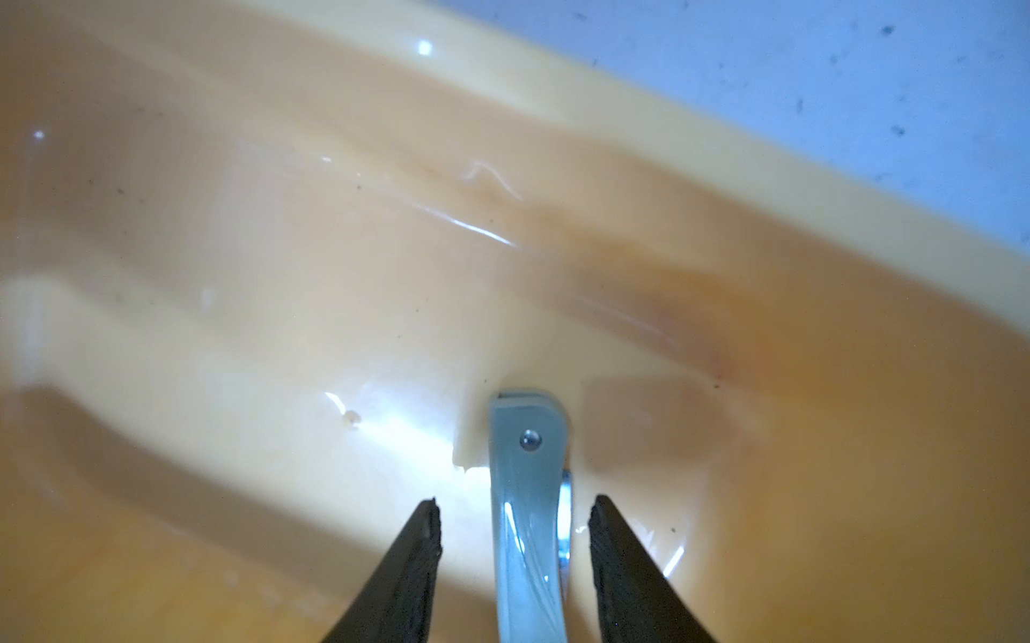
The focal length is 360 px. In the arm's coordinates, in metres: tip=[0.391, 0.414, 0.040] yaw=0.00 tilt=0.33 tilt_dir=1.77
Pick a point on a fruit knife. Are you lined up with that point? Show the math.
Fruit knife: at (527, 502)
Spot straight below the gripper: (512, 514)
Offset right in the picture ≈ 0.004 m
Offset up in the picture ≈ 0.003 m
Picture right, in the arm's axes = (cos(yaw), sin(yaw)) = (cos(0.00), sin(0.00)) = (1.000, 0.000)
Picture up, in the arm's axes = (-sin(yaw), cos(yaw)) = (0.000, 1.000)
Move = offset right × picture right + offset up × picture up = 0.004 × (1.000, 0.000) + 0.003 × (0.000, 1.000) = (0.004, 0.003) m
New position = tip + move = (0.391, 0.414) + (0.004, 0.003) = (0.395, 0.417) m
Distance to move = √(0.004² + 0.003²) = 0.005 m
Lined up (within 0.02 m)? 0.005 < 0.02, so yes
